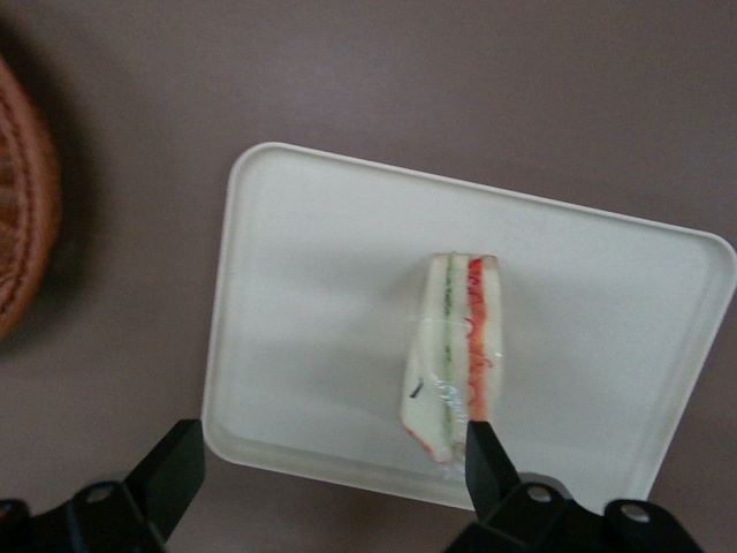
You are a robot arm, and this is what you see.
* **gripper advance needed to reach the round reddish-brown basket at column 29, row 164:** 5.2 inches
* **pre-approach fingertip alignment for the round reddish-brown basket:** 7.9 inches to the left; 4.2 inches up
